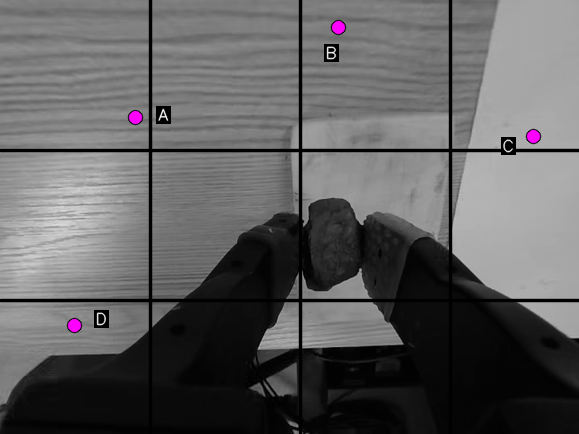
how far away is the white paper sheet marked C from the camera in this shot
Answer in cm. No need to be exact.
about 15 cm

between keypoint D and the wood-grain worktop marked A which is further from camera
keypoint D

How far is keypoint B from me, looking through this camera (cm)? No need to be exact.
about 13 cm

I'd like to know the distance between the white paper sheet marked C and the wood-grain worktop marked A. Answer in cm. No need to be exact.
about 16 cm

